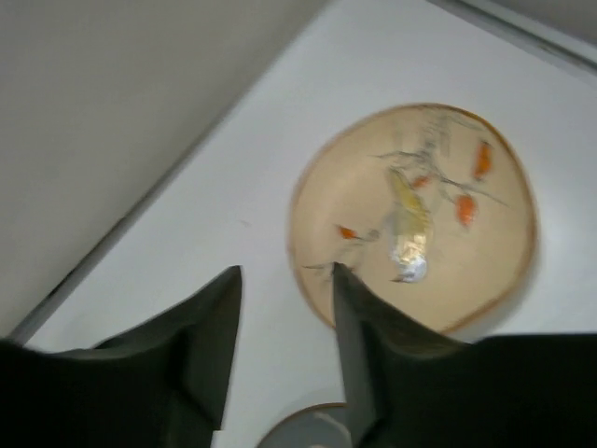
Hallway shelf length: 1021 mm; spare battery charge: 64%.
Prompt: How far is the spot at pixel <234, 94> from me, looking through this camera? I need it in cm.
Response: Around 47.3 centimetres.

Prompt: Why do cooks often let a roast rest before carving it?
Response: Resting helps the meat hold on to more of its juices when it is cut.

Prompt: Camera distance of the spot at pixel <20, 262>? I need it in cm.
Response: Around 53.9 centimetres.

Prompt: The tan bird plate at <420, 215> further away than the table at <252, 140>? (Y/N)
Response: N.

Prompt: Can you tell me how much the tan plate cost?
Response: No, I can't tell its price

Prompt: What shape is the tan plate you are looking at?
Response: The tan plate is round.

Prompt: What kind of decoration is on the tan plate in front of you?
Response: Thin branches with orange and yellow details

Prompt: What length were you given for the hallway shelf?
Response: 1021 mm

